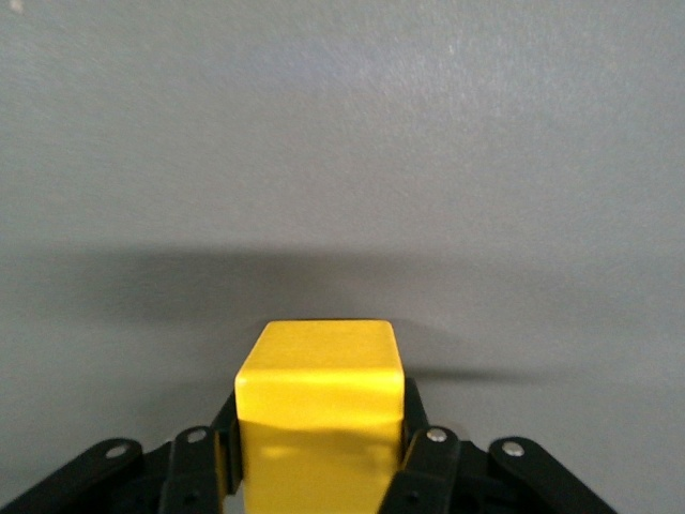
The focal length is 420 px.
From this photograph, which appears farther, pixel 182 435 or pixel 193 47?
pixel 193 47

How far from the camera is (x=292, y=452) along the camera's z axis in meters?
0.118

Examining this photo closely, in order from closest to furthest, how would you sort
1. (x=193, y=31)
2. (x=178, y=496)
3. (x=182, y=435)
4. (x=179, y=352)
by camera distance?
(x=178, y=496)
(x=182, y=435)
(x=193, y=31)
(x=179, y=352)

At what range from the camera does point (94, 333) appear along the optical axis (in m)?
0.177

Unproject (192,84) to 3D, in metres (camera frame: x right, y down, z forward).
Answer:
(-0.059, -0.067, 0.158)

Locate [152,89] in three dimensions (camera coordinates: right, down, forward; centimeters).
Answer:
(-7.4, -6.5, 15.9)

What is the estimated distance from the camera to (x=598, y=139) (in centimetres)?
16.4

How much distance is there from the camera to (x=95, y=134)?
0.161 metres

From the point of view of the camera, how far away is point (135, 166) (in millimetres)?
164

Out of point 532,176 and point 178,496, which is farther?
point 532,176

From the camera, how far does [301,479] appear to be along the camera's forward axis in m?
0.119

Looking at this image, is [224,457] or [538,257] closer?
[224,457]

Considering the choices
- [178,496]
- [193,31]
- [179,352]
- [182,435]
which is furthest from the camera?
[179,352]

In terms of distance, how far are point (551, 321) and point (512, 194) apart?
59 mm

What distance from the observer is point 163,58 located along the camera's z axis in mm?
157

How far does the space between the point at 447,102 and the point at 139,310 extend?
0.153 m

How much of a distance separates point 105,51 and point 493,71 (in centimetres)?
14.9

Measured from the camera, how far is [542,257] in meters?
0.173

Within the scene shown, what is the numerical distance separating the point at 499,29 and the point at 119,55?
0.145 metres

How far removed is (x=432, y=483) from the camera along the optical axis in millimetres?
88

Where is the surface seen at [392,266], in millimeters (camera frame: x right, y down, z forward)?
(19, 3, 173)

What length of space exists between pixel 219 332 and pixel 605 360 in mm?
170

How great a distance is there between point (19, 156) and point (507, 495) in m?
0.205
